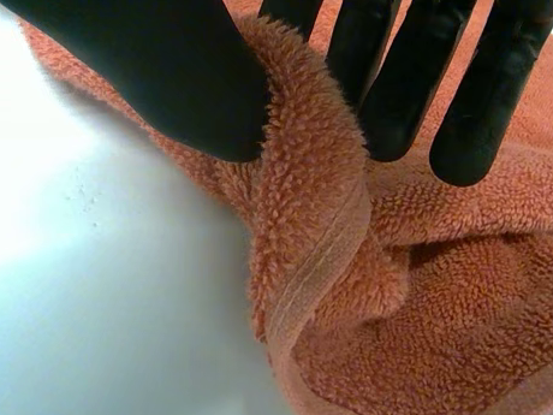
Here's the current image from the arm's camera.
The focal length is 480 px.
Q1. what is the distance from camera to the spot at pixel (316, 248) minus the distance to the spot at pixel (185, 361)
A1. Around -2.4 cm.

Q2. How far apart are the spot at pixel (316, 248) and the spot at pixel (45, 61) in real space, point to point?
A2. Around 11.1 cm.

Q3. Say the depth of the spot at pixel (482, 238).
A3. Around 14.2 cm.

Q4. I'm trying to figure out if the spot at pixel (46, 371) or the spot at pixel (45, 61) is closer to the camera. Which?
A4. The spot at pixel (46, 371).

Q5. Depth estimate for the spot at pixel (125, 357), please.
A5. Around 11.9 cm.

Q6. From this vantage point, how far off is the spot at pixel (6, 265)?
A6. Around 12.3 cm.

